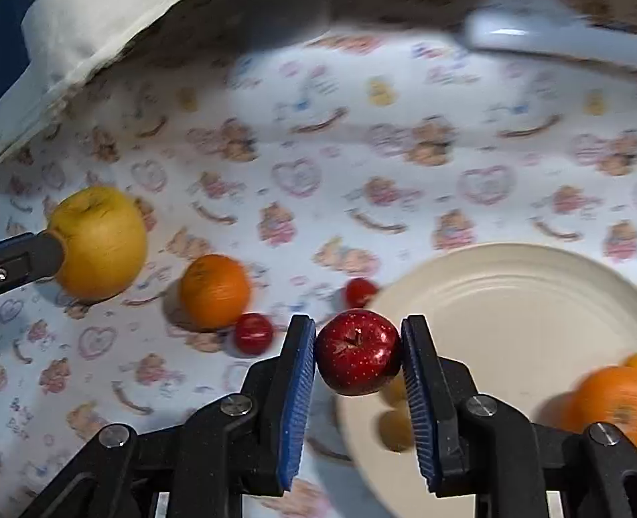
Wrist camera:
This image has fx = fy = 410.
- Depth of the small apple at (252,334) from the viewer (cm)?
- The depth is 24.2 centimeters.
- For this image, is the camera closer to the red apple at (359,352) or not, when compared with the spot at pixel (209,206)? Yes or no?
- yes
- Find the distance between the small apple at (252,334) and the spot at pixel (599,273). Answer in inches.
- Estimated: 8.7 inches.
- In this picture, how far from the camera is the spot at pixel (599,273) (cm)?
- Roughly 21.8 centimeters.
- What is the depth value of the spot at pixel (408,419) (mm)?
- 183 millimeters.
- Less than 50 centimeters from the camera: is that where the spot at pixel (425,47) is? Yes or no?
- yes
